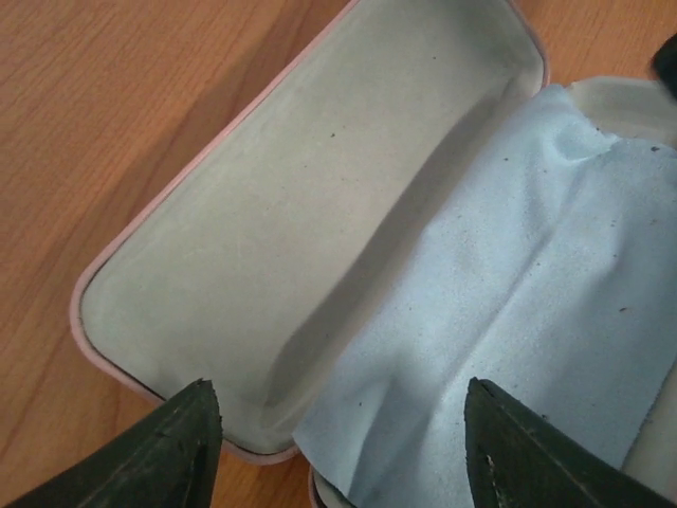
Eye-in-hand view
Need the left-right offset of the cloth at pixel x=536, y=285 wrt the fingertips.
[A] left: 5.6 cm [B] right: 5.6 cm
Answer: B
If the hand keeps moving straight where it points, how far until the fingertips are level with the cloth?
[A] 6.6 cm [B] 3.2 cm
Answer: B
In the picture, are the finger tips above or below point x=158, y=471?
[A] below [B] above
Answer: B
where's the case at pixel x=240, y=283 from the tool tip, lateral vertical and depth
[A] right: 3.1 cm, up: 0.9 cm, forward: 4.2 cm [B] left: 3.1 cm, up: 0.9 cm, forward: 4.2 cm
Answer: B
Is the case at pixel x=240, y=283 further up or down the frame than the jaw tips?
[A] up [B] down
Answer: A
